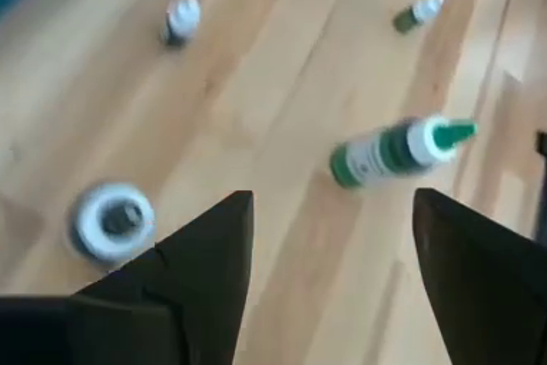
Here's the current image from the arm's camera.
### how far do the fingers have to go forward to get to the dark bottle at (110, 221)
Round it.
13 cm

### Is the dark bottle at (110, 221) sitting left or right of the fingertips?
Left

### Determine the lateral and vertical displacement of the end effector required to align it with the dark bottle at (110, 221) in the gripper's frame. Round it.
11 cm to the left, 8 cm down

